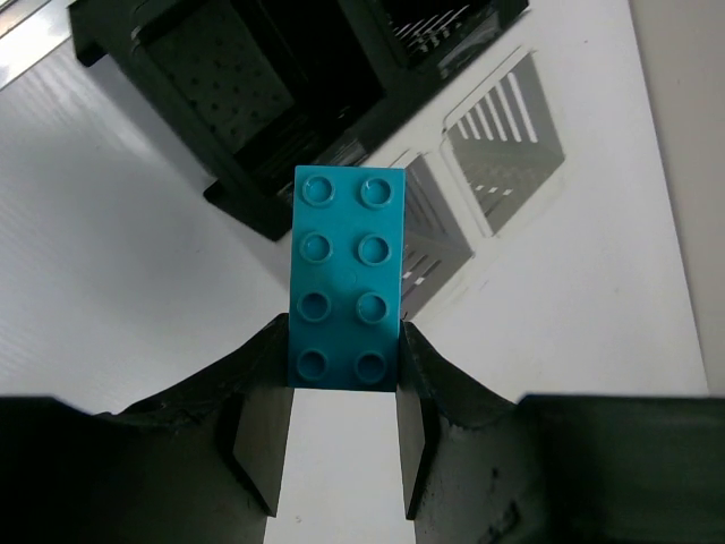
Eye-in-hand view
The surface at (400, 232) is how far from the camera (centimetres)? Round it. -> 13 centimetres
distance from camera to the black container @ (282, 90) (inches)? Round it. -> 11 inches
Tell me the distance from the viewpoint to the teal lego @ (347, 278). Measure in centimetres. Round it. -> 13 centimetres
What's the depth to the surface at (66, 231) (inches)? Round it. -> 10 inches
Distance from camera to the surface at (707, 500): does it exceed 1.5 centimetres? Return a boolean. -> true
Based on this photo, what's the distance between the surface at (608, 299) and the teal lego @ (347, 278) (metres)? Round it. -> 0.59 metres
